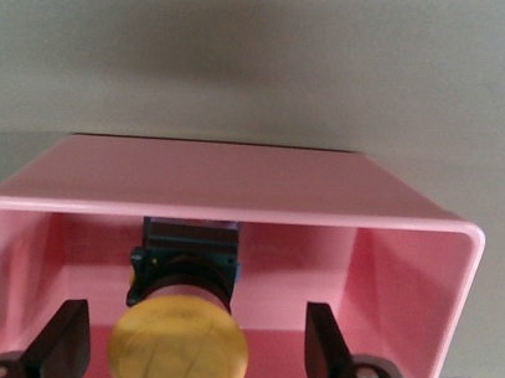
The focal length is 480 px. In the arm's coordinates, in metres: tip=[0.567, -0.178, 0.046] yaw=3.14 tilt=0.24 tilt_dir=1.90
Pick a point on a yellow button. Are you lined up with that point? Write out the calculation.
Yellow button: at (178, 360)
Where the gripper would land: (201, 322)
Offset right in the picture ≈ -0.007 m
Offset up in the picture ≈ 0.016 m (measured in the arm's xy plane; from this camera angle, the point appears below the landing spot)
Picture right, in the arm's axes = (cos(yaw), sin(yaw)) = (cos(3.14), sin(3.14)) = (-1.000, 0.002)
Picture up, in the arm's axes = (-sin(yaw), cos(yaw)) = (-0.002, -1.000)
Move = offset right × picture right + offset up × picture up = -0.007 × (-1.000, 0.002) + 0.016 × (-0.002, -1.000) = (0.007, -0.016) m
Goal = tip + move = (0.567, -0.178) + (0.007, -0.016) = (0.574, -0.194) m
Distance to move = √(0.007² + (-0.016)²) = 0.017 m
Lined up (within 0.02 m)? 0.017 < 0.02, so yes
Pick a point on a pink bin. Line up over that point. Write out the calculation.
Pink bin: at (206, 208)
Where the gripper would land: (201, 322)
Offset right in the picture ≈ 0.002 m
Offset up in the picture ≈ 0.054 m
Picture right, in the arm's axes = (cos(yaw), sin(yaw)) = (cos(3.14), sin(3.14)) = (-1.000, 0.002)
Picture up, in the arm's axes = (-sin(yaw), cos(yaw)) = (-0.002, -1.000)
Move = offset right × picture right + offset up × picture up = 0.002 × (-1.000, 0.002) + 0.054 × (-0.002, -1.000) = (-0.002, -0.054) m
Goal = tip + move = (0.567, -0.178) + (-0.002, -0.054) = (0.565, -0.232) m
Distance to move = √((-0.002)² + (-0.054)²) = 0.054 m
Lined up already (within 0.02 m)? 0.054 ≥ 0.02, so no
